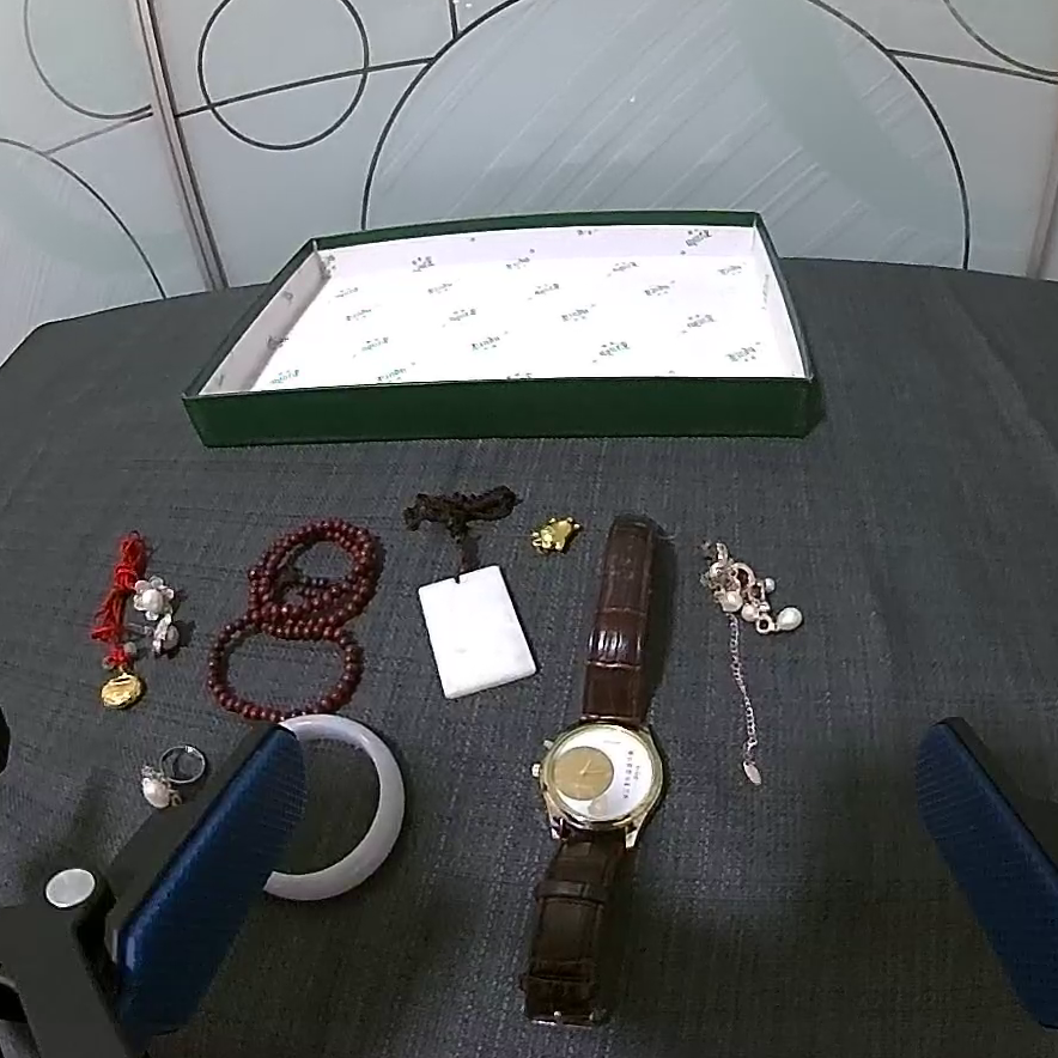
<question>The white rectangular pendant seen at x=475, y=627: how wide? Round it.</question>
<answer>approx. 3 centimeters</answer>
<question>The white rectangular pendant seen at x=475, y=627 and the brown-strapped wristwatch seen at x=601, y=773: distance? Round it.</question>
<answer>approx. 8 centimeters</answer>
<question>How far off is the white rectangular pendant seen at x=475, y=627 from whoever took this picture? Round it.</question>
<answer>approx. 28 centimeters</answer>
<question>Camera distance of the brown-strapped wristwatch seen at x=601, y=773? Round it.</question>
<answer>approx. 23 centimeters</answer>
